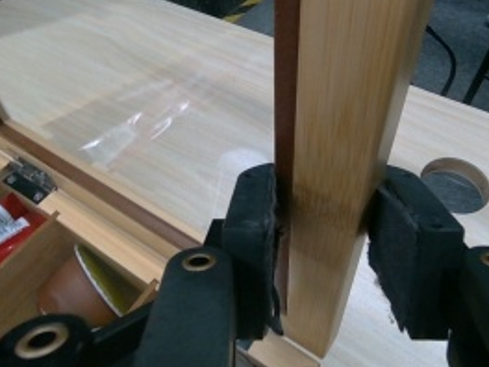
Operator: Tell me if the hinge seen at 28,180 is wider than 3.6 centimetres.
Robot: No.
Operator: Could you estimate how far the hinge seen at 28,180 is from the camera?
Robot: Along the camera's viewing axis, the hinge seen at 28,180 is 22.1 centimetres out.
